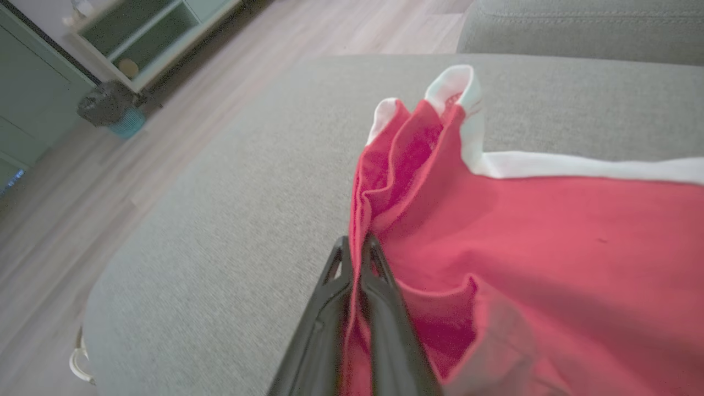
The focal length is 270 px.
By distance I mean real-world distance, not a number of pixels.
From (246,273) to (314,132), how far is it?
0.169 metres

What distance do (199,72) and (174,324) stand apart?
2.076 meters

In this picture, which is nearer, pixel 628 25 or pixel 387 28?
pixel 628 25

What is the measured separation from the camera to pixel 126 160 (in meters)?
1.531

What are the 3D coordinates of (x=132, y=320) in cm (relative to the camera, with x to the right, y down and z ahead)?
(-22.5, 12.4, 27.2)

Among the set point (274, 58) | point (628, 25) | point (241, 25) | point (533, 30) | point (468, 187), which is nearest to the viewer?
point (468, 187)

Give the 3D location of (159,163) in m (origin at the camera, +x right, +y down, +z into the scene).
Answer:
(-0.965, -0.174, 1.352)

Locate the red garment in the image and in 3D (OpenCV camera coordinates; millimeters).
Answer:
(522, 236), at (81, 18, 132)

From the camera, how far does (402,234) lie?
0.443ft

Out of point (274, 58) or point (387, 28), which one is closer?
point (387, 28)

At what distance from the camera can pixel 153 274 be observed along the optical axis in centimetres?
29.2

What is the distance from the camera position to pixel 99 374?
0.267 meters

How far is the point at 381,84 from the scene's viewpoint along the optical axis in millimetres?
329

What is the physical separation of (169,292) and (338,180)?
19.9 centimetres

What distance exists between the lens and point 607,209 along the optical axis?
5.11 inches

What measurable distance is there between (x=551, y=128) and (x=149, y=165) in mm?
1675

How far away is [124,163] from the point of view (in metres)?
1.525

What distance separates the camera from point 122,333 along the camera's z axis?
270mm
